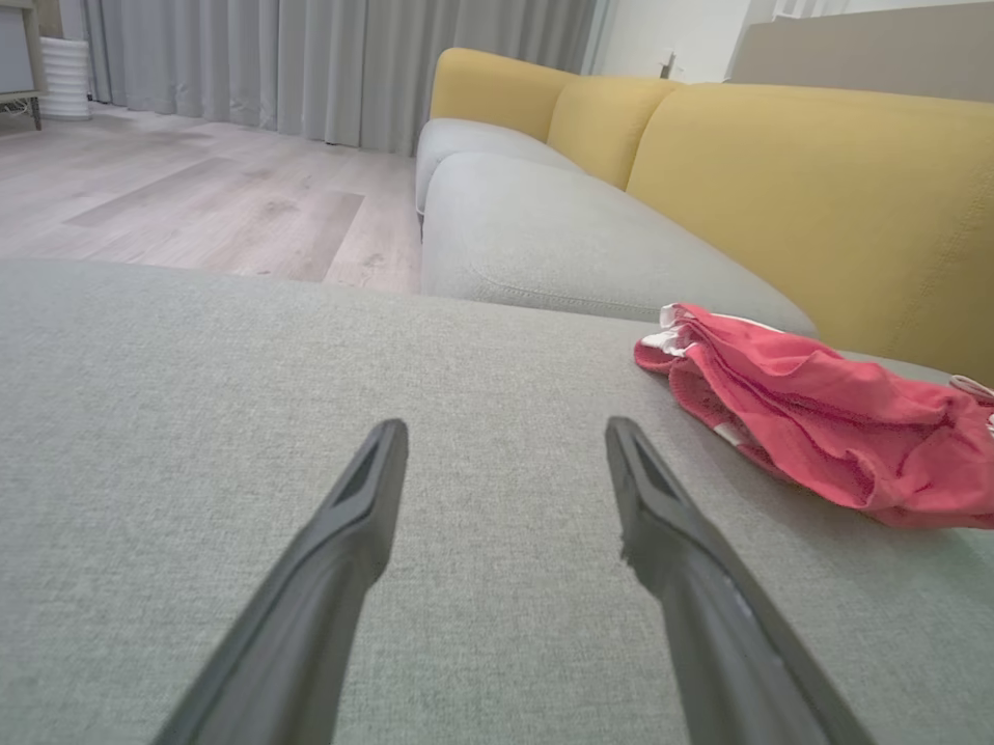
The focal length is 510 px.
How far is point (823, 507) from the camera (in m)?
0.266
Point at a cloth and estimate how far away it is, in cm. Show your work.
Pixel: (870, 435)
Endpoints: (808, 487), (851, 361)
Apparent size = √((851 − 808)² + (487 − 361)²) = 133 px
Actual size ≈ 6.7 cm
Distance = focal length × actual size / apparent size = 510 × 6.7 / 133 = 25.7 cm
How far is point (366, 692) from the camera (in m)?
0.154
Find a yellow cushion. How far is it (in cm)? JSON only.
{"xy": [920, 212], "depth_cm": 66.4}
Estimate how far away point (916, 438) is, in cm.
25.2
